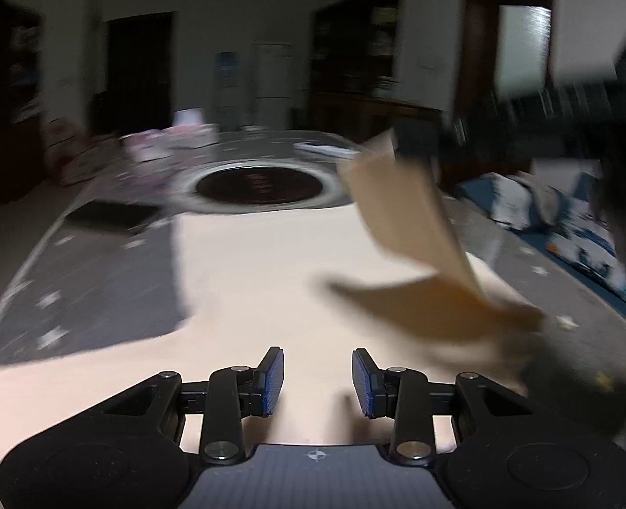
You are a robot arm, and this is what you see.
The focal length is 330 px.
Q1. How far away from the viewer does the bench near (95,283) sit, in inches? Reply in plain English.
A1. From the viewpoint of this photo, the bench near (95,283) is 10.9 in away.

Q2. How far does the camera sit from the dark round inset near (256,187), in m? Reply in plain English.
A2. In this image, the depth of the dark round inset near (256,187) is roughly 0.550 m.

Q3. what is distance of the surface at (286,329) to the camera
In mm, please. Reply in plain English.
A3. The surface at (286,329) sits 239 mm from the camera.

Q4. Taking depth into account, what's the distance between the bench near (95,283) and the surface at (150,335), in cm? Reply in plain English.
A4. The distance of the bench near (95,283) from the surface at (150,335) is about 11.2 cm.

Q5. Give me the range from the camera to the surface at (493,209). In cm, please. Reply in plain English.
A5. Seen from the camera, the surface at (493,209) lies at a depth of 114.3 cm.

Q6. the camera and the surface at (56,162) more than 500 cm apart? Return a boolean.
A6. false

